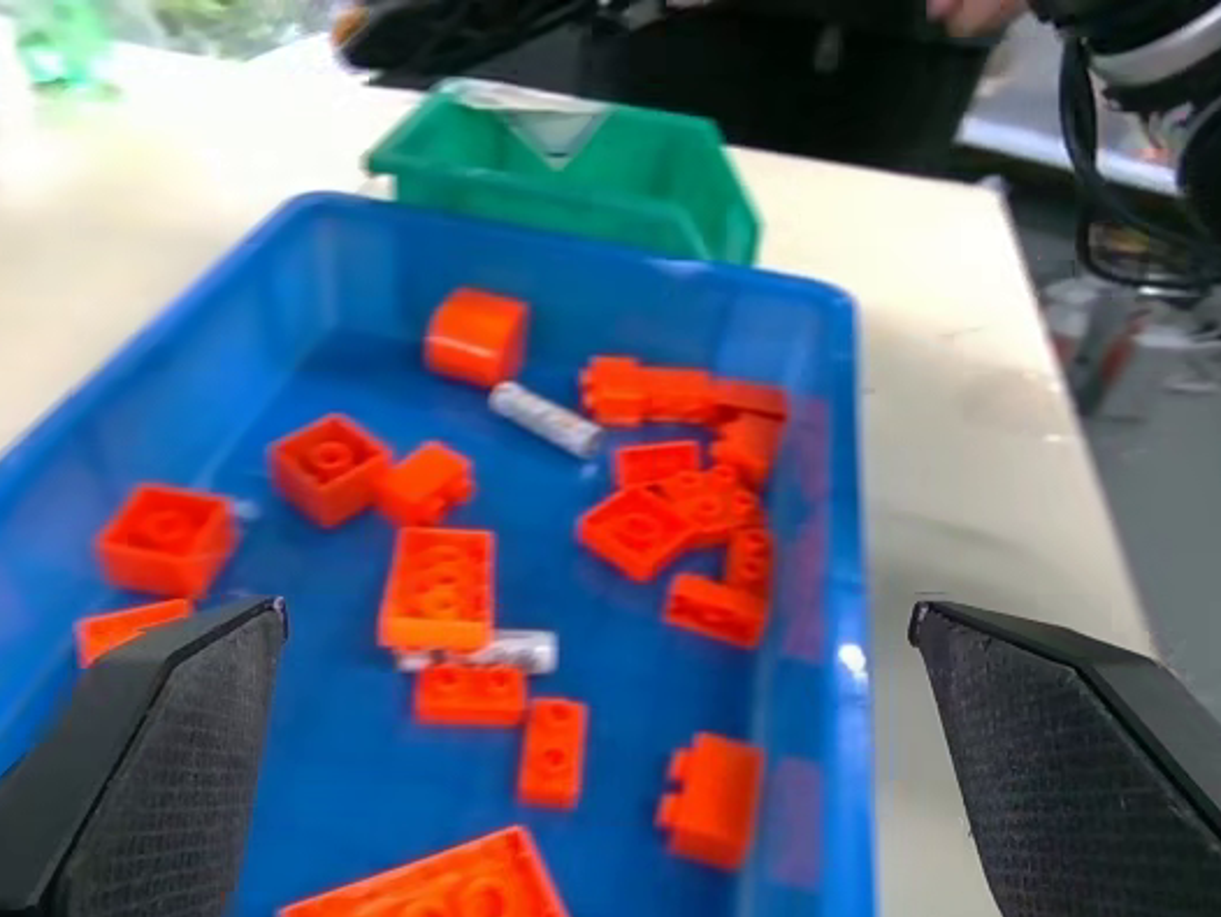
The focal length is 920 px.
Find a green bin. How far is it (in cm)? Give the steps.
Pixel: (542, 138)
Endpoints: (395, 129), (747, 200)
Apparent size = √((747 - 395)² + (200 - 129)²) = 359 px
Actual size ≈ 17.2 cm
Depth = focal length · actual size / apparent size = 920 · 17.2 / 359 = 44.1 cm
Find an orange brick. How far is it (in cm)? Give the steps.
Pixel: (706, 818)
Endpoints: (696, 859), (728, 738)
Apparent size = √((728 - 696)² + (859 - 738)²) = 125 px
Actual size ≈ 3.3 cm
Depth = focal length · actual size / apparent size = 920 · 3.3 / 125 = 24.3 cm
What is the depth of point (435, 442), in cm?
33.6
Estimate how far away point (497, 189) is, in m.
0.38
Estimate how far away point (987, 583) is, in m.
0.32
